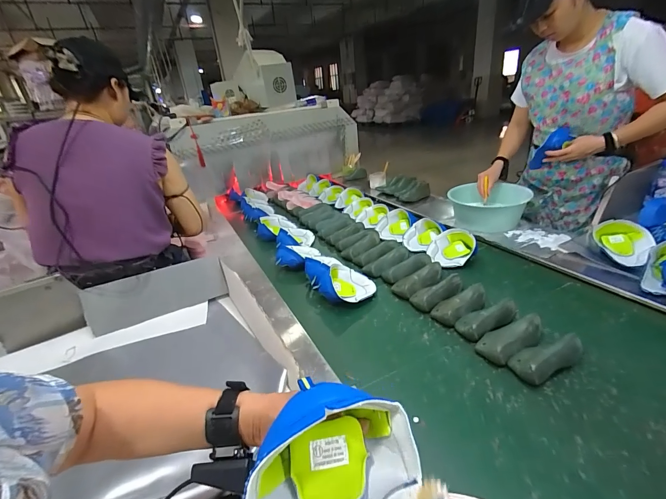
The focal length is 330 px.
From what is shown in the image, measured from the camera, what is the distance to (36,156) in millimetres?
914

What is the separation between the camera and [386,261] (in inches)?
45.13

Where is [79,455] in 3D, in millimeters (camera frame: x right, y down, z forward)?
(-269, 219, 349)

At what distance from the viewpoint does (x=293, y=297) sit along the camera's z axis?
111.5cm

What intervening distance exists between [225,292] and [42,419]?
0.789m

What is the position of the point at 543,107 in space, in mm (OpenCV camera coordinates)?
(814, -548, 1258)

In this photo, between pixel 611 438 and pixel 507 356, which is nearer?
pixel 611 438

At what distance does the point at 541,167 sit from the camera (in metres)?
1.302

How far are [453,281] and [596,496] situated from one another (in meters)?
0.548

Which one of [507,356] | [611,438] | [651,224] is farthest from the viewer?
[651,224]

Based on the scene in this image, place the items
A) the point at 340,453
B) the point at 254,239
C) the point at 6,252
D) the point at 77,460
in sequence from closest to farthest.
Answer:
the point at 340,453 < the point at 77,460 < the point at 254,239 < the point at 6,252

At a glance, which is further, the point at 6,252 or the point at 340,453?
the point at 6,252

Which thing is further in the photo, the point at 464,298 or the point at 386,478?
the point at 464,298

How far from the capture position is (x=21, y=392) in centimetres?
25.8

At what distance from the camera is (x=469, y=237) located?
1.169m

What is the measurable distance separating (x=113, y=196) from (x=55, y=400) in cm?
93.4

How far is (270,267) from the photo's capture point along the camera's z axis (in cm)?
132.7

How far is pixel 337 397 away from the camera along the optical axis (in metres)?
0.291

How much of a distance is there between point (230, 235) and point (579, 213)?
4.976 feet

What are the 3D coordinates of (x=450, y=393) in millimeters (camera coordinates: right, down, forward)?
(242, 298, 671)

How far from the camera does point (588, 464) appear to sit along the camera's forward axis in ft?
1.736

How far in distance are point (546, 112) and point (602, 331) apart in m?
0.879

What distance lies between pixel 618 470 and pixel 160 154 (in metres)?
1.272
